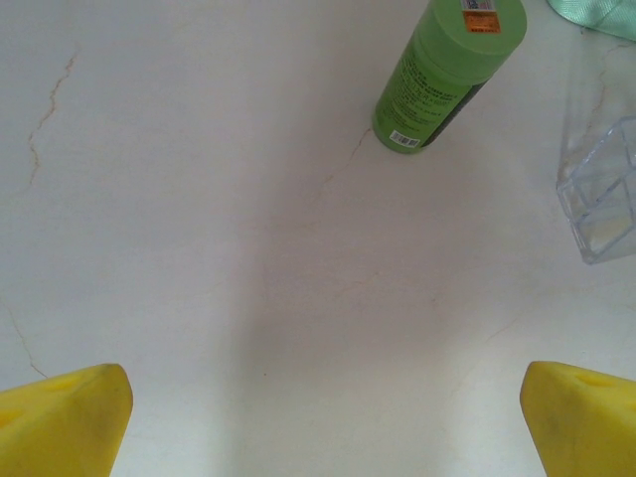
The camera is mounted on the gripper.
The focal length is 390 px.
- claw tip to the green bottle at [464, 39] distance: 0.169 meters
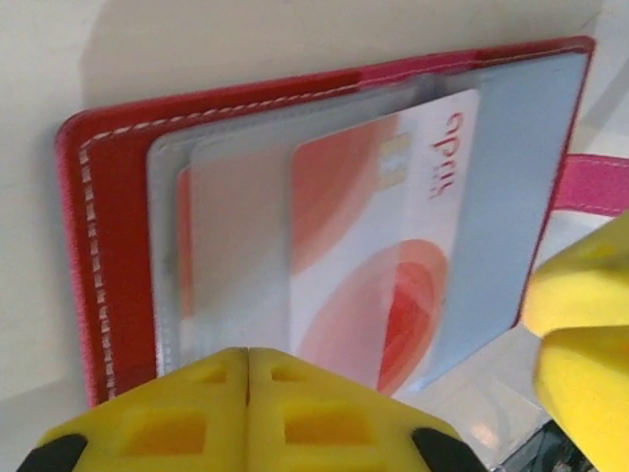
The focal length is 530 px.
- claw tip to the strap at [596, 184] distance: 0.144 meters
